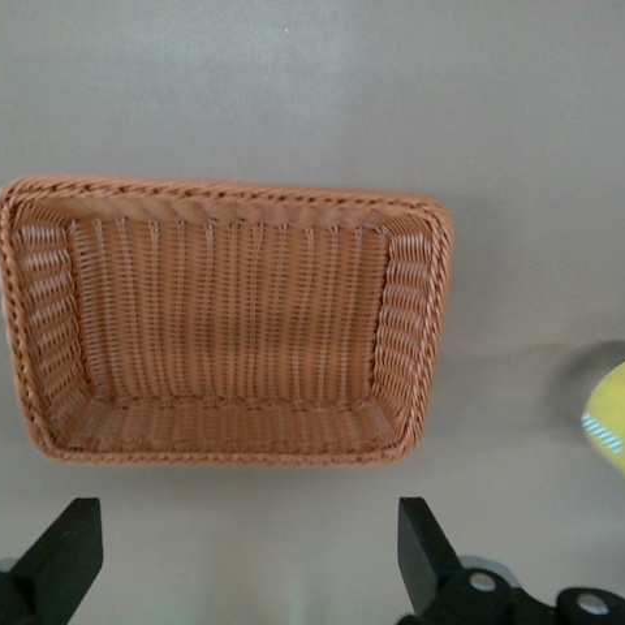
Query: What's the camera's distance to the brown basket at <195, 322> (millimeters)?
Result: 458 mm
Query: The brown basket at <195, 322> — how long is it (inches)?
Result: 13 in
